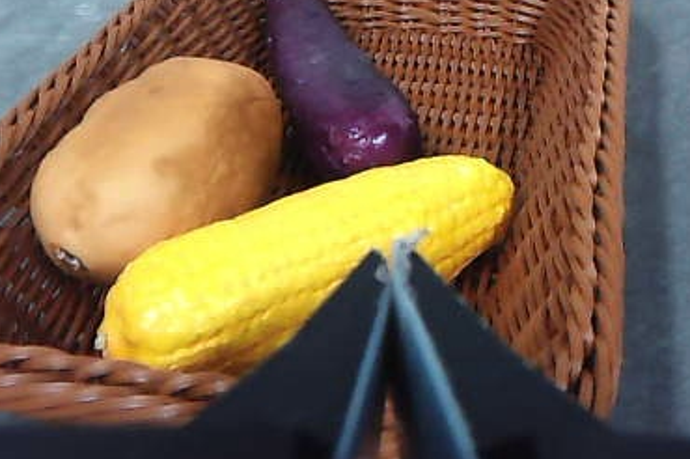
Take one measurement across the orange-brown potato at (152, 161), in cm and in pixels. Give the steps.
True size ≈ 8.3 cm
Edge pixels: (32, 223), (276, 99)
Size in pixels = √((276 − 32)² + (223 − 99)²) = 274 px
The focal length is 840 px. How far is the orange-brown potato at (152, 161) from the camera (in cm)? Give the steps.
Depth = focal length × true size / size in pixels = 840 × 8.3 / 274 = 25.4 cm
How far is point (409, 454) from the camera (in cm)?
10.9
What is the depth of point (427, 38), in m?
0.41
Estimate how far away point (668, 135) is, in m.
0.36
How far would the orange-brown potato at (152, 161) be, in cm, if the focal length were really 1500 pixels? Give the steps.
Depth = focal length × true size / size in pixels = 1500 × 8.3 / 274 = 45.4 cm
